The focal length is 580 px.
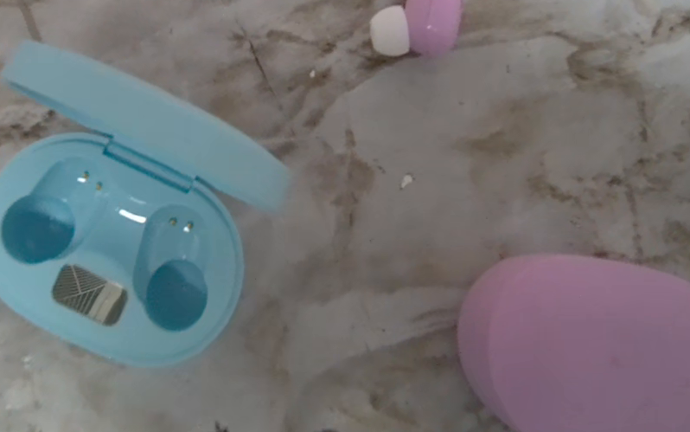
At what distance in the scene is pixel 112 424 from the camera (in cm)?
14.1

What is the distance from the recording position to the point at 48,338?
13.8 cm

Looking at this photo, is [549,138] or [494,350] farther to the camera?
[549,138]

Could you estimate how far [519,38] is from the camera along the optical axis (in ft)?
0.55

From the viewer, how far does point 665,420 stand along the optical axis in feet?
0.47

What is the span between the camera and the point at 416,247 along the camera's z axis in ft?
0.52

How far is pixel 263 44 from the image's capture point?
15.1 cm

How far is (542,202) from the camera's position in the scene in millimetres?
166

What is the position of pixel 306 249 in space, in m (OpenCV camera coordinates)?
(-0.011, 0.008, 0.152)

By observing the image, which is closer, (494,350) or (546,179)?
(494,350)

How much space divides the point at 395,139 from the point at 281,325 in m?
0.05

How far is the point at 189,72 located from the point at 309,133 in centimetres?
3.5

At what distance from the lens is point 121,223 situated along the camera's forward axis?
12.5 centimetres

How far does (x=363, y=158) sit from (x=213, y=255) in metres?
0.05

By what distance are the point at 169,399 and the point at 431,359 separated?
66mm

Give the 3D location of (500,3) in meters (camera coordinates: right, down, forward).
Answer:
(0.043, -0.057, 0.166)

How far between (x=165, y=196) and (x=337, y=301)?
0.05m

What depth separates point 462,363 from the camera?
15.5 centimetres

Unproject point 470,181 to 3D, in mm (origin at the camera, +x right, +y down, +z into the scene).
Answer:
(33, -10, 162)

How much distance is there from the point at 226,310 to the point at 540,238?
0.09m
